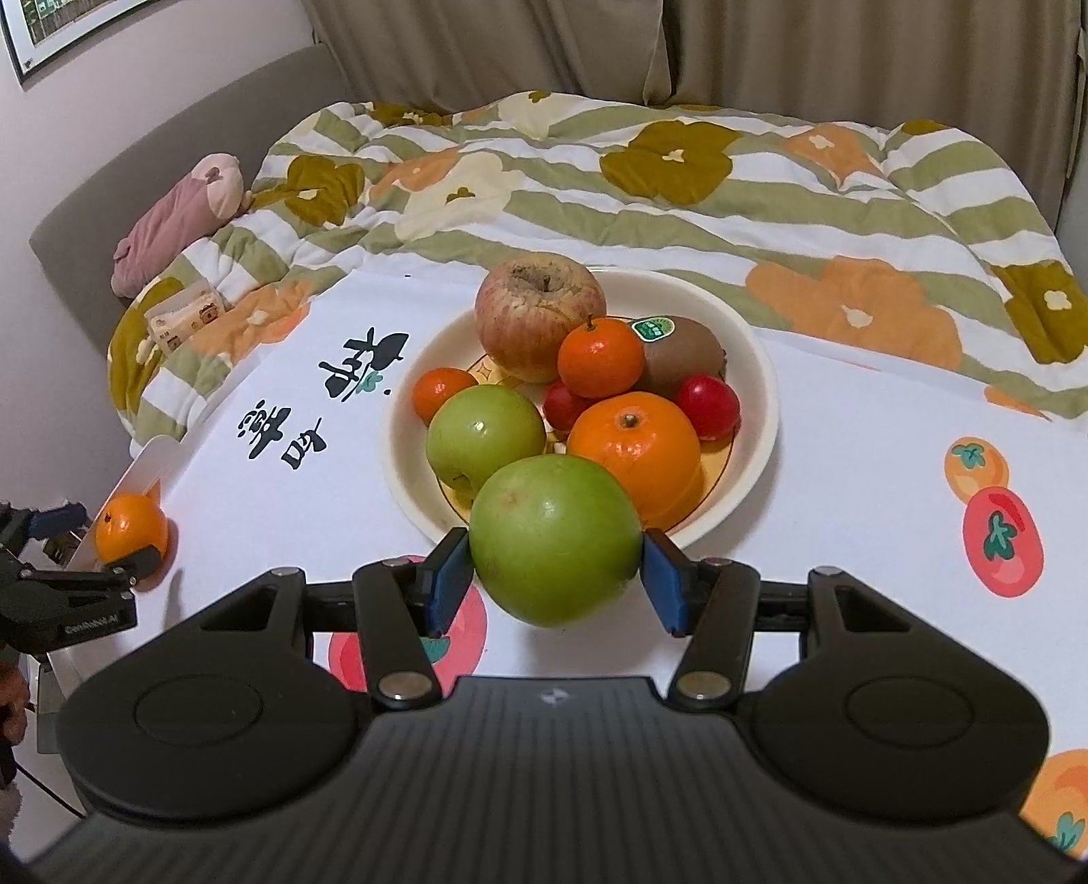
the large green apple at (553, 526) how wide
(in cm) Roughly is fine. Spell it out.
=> four centimetres
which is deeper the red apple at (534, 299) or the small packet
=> the small packet
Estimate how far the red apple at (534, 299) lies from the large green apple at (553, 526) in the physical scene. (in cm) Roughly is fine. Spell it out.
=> fifteen centimetres
